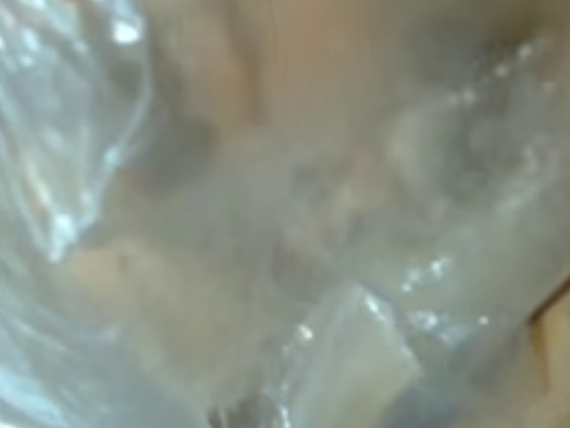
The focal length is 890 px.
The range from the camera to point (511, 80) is 16.7 centimetres.
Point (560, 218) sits 17.1 centimetres from the camera.
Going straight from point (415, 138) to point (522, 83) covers 2.4 centimetres.
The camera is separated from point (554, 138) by 16.9 centimetres.
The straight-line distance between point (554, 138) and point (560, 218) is 1.5 centimetres.
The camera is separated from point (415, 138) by 16.3 centimetres.
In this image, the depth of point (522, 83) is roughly 16.7 centimetres.
